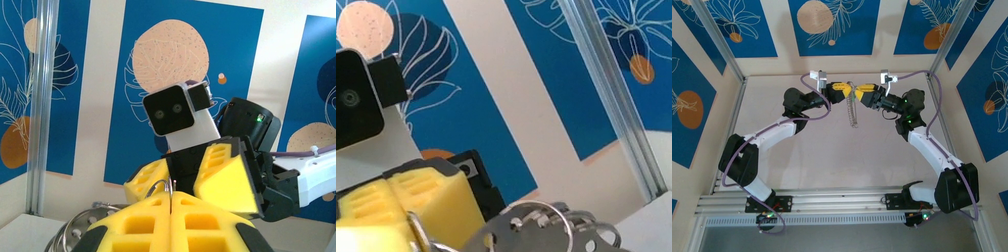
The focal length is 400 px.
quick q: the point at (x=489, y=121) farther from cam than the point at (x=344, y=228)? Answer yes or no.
Yes
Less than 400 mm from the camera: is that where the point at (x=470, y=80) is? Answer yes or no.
No
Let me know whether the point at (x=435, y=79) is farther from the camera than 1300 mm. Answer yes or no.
No
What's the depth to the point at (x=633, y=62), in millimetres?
804 mm
